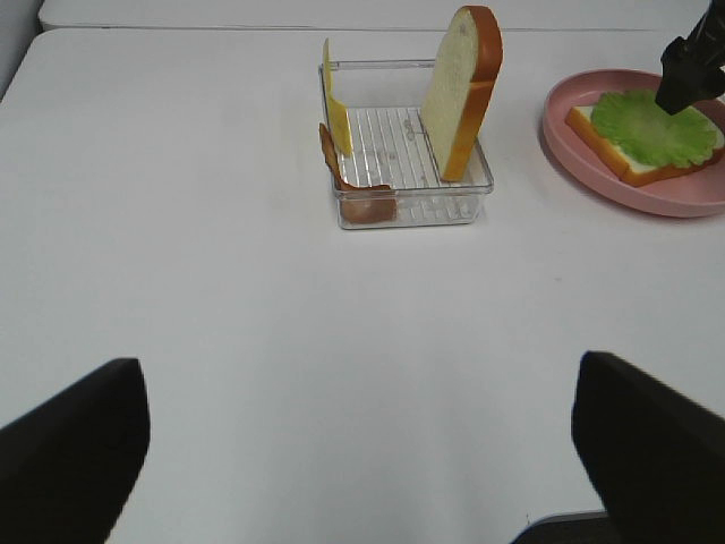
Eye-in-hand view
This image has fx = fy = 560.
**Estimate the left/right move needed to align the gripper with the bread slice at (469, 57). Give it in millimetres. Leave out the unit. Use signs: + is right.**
94

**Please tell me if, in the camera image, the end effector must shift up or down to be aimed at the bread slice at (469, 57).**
up

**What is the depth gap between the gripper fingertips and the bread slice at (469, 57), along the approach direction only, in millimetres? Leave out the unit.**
379

